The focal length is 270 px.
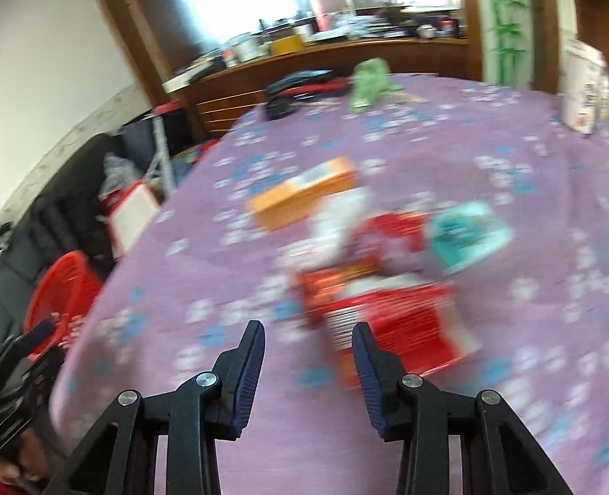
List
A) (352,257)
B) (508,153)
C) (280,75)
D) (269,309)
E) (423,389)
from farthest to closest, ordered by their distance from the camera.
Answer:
(280,75) → (508,153) → (269,309) → (352,257) → (423,389)

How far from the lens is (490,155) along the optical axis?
27.9 centimetres

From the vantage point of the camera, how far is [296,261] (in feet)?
0.71

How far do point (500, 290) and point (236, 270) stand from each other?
0.800 feet

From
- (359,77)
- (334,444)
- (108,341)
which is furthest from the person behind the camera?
(359,77)

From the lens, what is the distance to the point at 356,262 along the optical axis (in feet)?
0.64

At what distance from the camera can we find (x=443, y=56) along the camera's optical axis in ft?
1.75

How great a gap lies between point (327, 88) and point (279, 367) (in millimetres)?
520

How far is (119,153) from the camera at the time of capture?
100.0 centimetres

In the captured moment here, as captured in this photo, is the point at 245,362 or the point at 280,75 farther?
the point at 280,75

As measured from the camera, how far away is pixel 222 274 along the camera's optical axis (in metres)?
0.27

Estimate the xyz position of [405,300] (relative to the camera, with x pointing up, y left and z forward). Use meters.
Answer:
(-0.034, -0.065, 0.164)

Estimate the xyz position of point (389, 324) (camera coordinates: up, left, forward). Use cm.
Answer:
(-4.9, -5.4, 16.3)

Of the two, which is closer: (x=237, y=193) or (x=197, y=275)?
(x=197, y=275)

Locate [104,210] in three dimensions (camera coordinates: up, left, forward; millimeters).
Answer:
(167, 850, 909)

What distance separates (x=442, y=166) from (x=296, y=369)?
0.28 m

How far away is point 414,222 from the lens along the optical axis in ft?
0.63

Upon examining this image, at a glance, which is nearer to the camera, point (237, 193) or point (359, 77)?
point (237, 193)

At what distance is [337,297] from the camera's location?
7.22 inches

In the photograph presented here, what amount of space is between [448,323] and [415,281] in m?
0.04

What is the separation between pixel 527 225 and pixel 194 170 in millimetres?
502

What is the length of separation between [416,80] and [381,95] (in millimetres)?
143

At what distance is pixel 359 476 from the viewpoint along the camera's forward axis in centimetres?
12.3
